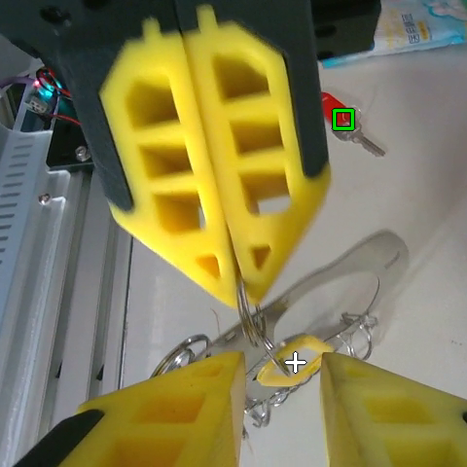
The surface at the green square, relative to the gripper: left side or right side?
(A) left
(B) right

B

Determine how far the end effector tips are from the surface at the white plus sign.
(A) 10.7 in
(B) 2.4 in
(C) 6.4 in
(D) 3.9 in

C

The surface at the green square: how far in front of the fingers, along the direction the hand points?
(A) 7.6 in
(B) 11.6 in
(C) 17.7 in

B

